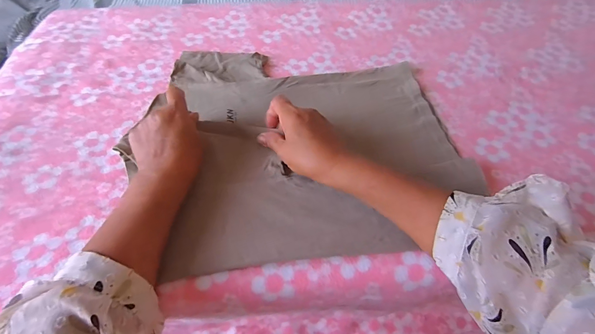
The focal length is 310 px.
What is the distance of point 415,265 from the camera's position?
1.055 ft

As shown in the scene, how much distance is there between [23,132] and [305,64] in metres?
0.433

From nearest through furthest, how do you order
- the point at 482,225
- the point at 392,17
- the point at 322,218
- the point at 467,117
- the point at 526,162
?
the point at 482,225
the point at 322,218
the point at 526,162
the point at 467,117
the point at 392,17

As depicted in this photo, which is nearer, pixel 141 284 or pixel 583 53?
pixel 141 284

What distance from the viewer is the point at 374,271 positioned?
31.8cm

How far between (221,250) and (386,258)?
17.2cm

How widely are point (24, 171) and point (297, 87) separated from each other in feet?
1.265

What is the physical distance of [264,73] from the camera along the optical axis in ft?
1.715

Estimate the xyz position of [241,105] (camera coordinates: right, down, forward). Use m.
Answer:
(-0.085, -0.093, 0.472)

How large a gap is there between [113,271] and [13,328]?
0.072m

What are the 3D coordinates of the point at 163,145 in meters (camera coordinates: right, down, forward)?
(-0.151, -0.025, 0.350)

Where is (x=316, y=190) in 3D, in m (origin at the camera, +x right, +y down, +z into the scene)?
(0.023, 0.028, 0.372)

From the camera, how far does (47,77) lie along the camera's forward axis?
51.3 cm

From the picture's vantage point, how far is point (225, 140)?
417mm

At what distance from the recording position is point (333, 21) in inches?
24.86

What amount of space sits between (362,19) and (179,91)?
0.434 m

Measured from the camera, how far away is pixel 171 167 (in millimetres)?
336

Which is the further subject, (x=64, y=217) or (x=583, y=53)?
(x=583, y=53)

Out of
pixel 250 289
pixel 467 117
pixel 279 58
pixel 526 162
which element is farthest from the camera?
pixel 279 58

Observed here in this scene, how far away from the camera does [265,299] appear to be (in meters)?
0.314

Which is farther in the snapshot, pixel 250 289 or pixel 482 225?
pixel 250 289

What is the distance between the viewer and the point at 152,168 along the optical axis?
0.338 meters

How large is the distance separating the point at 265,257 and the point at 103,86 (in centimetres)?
40.3
